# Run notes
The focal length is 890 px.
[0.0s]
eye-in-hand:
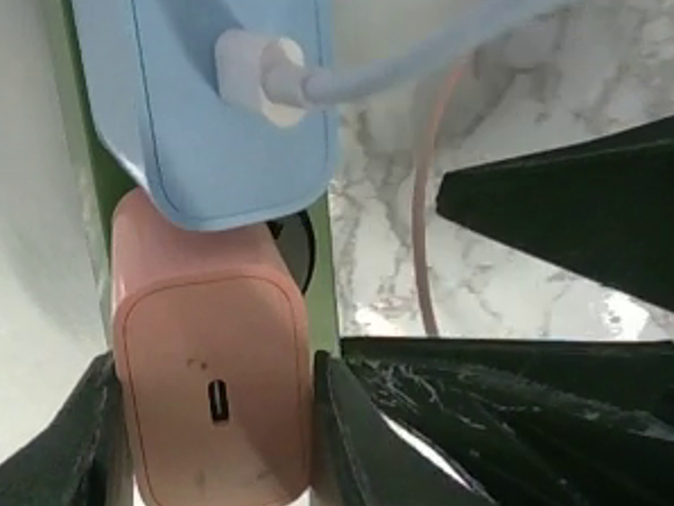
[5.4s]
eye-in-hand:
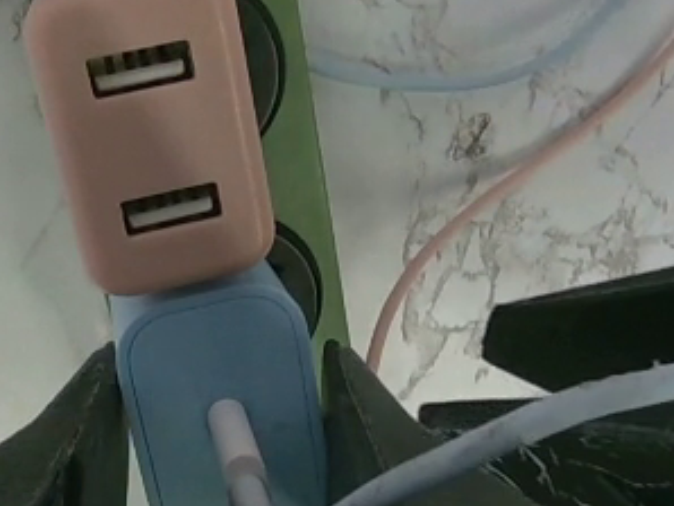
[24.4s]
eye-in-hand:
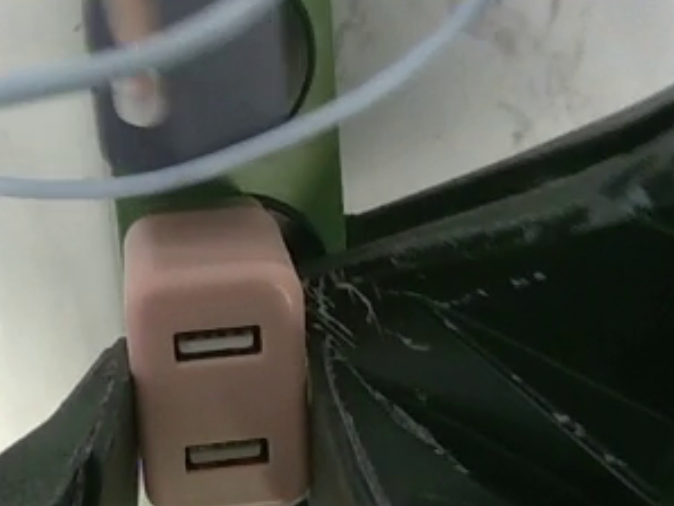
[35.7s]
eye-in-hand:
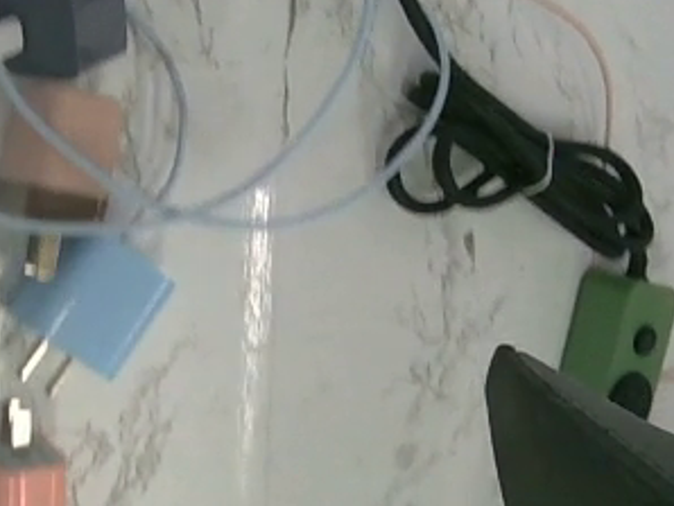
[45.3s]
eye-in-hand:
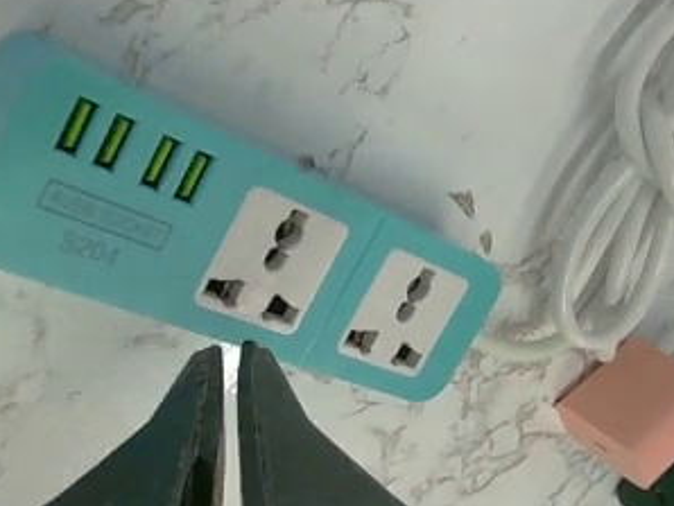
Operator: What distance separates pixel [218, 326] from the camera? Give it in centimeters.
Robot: 22.7
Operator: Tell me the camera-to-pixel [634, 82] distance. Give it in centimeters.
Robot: 28.8
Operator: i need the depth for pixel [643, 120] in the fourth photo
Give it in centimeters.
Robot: 50.6
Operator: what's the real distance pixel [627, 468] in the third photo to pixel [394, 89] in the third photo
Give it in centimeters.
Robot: 10.7
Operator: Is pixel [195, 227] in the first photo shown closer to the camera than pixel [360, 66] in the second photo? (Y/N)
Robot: Y
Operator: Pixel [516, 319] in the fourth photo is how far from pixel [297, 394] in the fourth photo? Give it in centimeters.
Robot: 13.8
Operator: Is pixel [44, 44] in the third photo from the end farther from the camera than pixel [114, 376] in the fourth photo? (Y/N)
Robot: N
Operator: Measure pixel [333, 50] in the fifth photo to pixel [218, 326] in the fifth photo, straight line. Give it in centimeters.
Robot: 8.4
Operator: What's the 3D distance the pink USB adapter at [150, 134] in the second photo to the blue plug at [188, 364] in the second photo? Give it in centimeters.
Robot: 3.2
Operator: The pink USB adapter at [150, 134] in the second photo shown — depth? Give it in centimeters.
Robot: 11.7
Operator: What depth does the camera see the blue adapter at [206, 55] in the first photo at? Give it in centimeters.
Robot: 11.4
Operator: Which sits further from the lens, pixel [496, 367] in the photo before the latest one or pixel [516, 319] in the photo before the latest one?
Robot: pixel [516, 319] in the photo before the latest one
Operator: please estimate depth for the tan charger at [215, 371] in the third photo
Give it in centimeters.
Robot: 12.7
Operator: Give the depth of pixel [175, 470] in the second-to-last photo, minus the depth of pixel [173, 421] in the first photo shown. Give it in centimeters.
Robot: 23.0
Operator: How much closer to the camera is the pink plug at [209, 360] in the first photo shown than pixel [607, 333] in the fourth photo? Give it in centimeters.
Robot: 35.3
